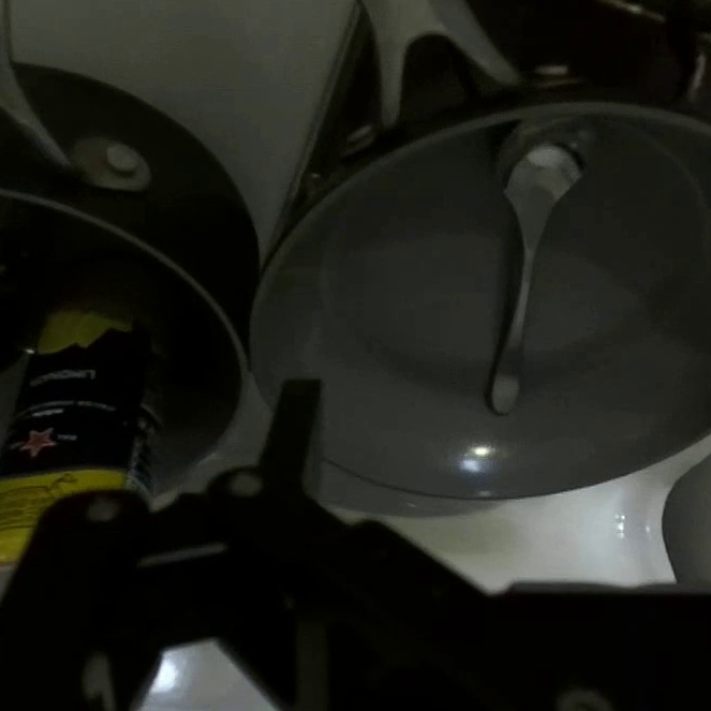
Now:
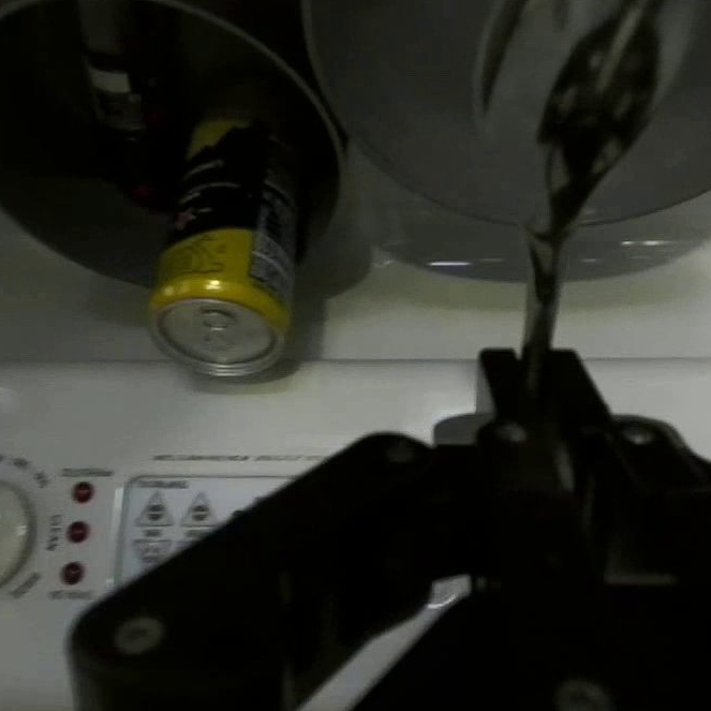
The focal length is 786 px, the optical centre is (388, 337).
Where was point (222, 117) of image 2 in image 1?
[97, 310]
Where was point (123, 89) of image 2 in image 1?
out of view
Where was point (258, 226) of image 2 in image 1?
[130, 466]
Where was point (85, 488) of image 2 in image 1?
out of view
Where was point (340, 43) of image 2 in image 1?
[278, 298]
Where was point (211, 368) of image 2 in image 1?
hidden
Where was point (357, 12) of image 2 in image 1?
[301, 269]
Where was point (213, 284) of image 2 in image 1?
hidden
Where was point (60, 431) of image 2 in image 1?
out of view
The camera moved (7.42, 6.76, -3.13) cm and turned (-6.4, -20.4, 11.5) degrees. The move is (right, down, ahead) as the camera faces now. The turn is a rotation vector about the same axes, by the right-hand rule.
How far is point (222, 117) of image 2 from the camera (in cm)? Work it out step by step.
Match in image 1: (97, 310)
Lens distortion: small
Corrected for the turn = (97, 310) rotated by (6.4, 20.4, -11.5) degrees = (379, 254)
Shift in x = 379 - 222 = 157 px
Pixels from centre = 379 - 388 = -9 px
Depth = (focal length × move right - pixels from centre × move ahead) / shift = (786 × 7.42 - (-9) × (-3.13)) / 157 = (5832.12 - 28.17) / 157 = 5803.95 / 157 = 37.0 cm
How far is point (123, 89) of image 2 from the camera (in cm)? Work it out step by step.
Match in image 1: out of view, so can't triangulate
Depth by eye ≈ 35.9 cm
